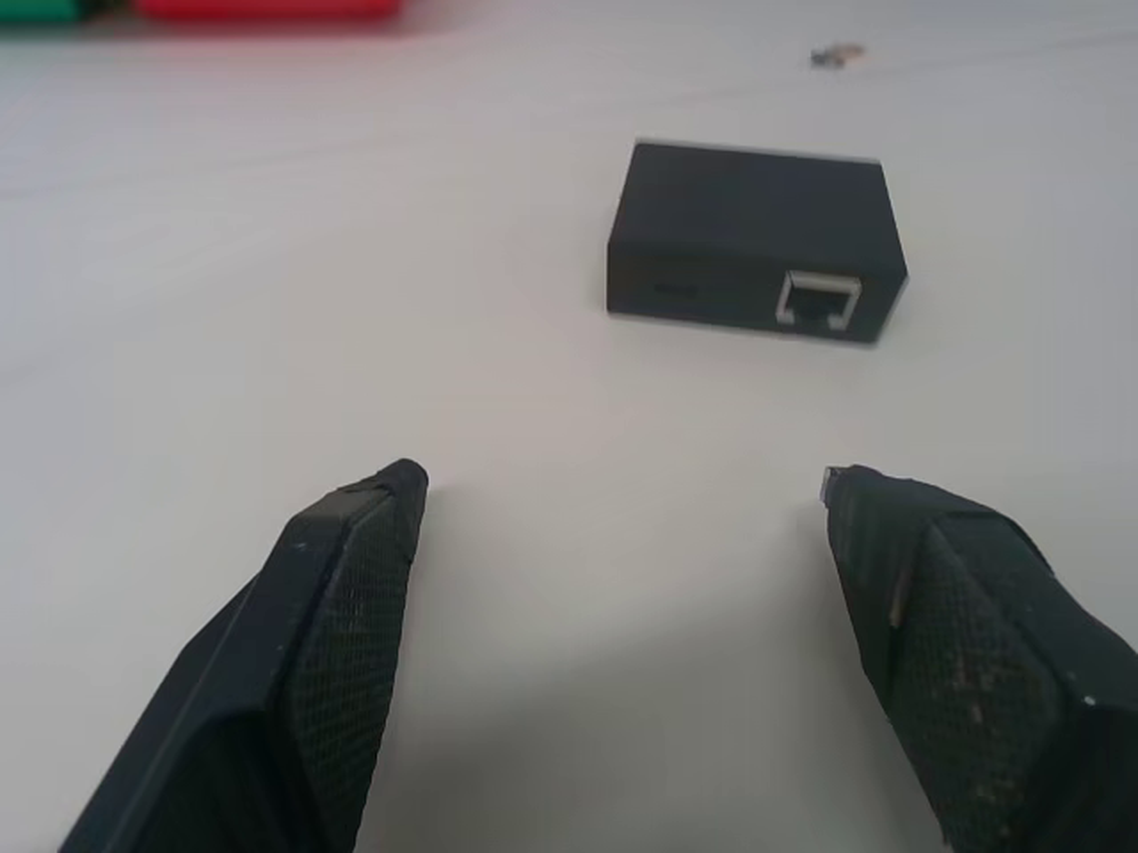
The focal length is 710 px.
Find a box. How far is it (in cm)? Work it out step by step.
Location: (729, 239)
Edges: (615, 221), (903, 256)
Span in pixels = √((903 − 615)² + (256 − 221)²) = 290 px
True span ≈ 5.5 cm
Depth = focal length × true span ÷ span in pixels = 710 × 5.5 ÷ 290 = 13.5 cm
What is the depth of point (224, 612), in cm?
6.4
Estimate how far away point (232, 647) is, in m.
0.061
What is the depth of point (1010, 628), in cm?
5.9
